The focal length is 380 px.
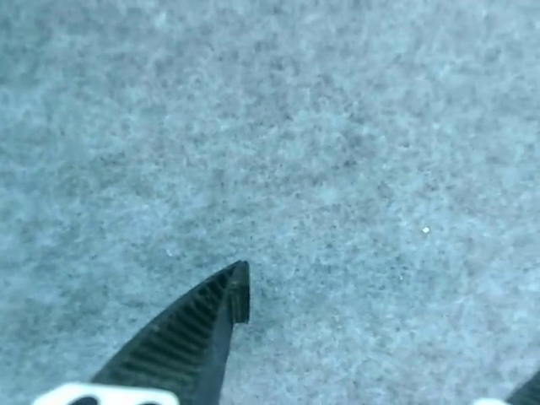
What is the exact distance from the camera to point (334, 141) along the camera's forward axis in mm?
124

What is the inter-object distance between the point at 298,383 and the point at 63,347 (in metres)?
0.07

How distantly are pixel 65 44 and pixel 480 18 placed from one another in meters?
0.14

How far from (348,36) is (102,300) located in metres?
0.11

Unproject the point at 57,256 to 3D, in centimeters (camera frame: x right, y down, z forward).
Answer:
(-6.7, 1.6, 11.6)

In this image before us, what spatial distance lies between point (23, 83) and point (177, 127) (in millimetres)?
48

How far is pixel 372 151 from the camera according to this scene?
12.5cm

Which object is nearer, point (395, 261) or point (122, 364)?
point (122, 364)

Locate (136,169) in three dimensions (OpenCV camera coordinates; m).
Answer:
(-0.045, -0.010, 0.119)

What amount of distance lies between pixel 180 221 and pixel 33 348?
5.8cm

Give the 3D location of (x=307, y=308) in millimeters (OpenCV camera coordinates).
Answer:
(9, 34, 122)

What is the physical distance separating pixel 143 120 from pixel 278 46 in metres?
0.05

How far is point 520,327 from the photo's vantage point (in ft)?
0.42

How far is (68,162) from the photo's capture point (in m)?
0.12

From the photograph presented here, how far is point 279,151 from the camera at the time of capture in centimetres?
12.3

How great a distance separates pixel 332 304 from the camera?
0.403 ft

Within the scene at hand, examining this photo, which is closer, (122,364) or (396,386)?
(122,364)

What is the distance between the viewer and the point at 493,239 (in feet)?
0.42

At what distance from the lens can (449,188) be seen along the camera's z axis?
0.13m

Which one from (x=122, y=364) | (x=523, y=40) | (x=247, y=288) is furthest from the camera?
(x=523, y=40)

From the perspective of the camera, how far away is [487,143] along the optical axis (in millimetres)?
129

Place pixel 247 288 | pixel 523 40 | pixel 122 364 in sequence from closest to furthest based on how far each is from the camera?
pixel 122 364 < pixel 247 288 < pixel 523 40
